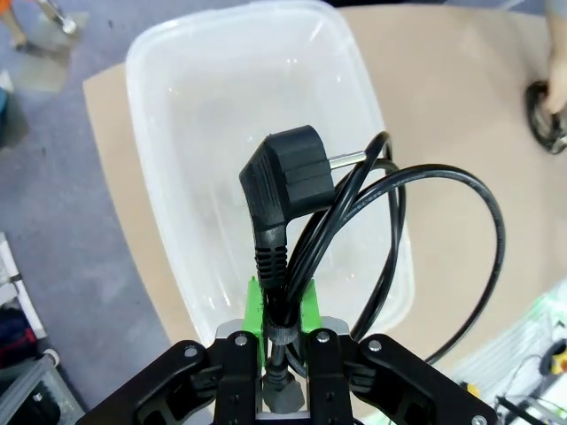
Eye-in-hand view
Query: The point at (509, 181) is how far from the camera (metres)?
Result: about 0.464 metres
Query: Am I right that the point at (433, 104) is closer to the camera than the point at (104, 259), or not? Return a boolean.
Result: true
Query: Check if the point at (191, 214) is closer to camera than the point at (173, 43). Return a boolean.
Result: false
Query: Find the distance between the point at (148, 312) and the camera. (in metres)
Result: about 1.202 metres
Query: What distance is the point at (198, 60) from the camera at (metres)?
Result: about 0.308 metres
